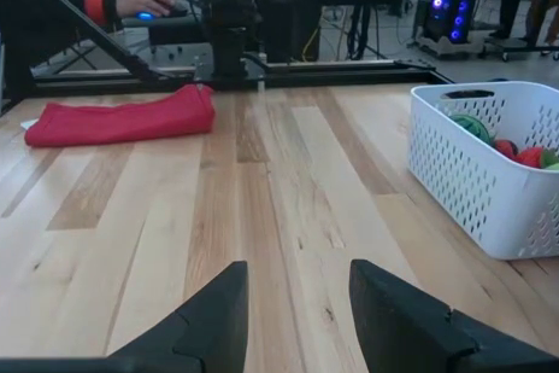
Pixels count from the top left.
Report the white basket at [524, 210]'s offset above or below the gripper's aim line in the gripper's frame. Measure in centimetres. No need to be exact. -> 5 down
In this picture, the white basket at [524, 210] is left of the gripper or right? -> right
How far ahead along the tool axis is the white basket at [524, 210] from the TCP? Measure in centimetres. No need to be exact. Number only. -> 17
